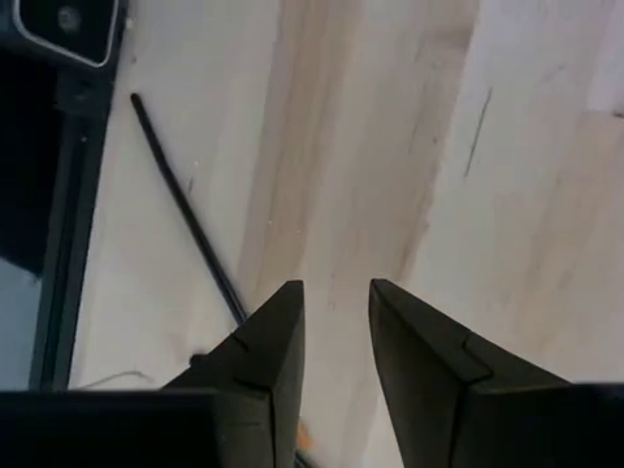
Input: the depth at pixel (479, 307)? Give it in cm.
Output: In camera coordinates, pixel (479, 307) has a depth of 17.0 cm.
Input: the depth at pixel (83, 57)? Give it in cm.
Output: In camera coordinates, pixel (83, 57) has a depth of 15.3 cm.
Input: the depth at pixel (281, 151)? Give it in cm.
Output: In camera coordinates, pixel (281, 151) has a depth of 17.4 cm.
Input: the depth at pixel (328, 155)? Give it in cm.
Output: In camera coordinates, pixel (328, 155) has a depth of 17.1 cm.
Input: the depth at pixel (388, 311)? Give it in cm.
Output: In camera coordinates, pixel (388, 311) has a depth of 9.7 cm.
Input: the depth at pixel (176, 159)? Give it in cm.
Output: In camera coordinates, pixel (176, 159) has a depth of 18.0 cm.
